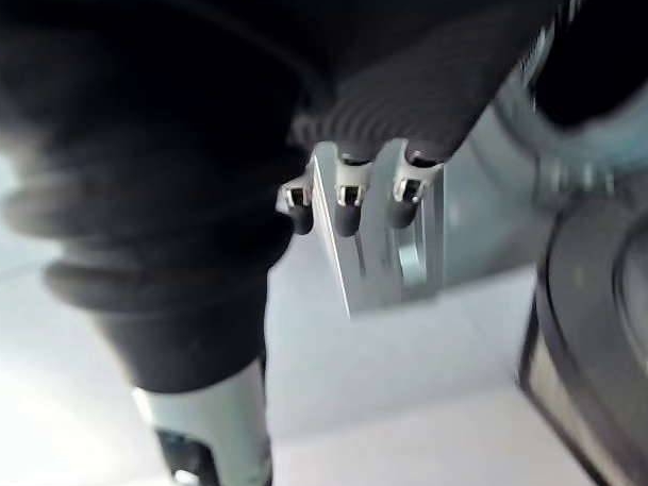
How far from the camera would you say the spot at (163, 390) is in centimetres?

6 cm

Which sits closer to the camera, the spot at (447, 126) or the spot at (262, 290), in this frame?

The spot at (262, 290)

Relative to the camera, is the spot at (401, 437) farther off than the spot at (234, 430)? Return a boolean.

True

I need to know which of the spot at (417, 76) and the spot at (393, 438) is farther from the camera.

The spot at (393, 438)

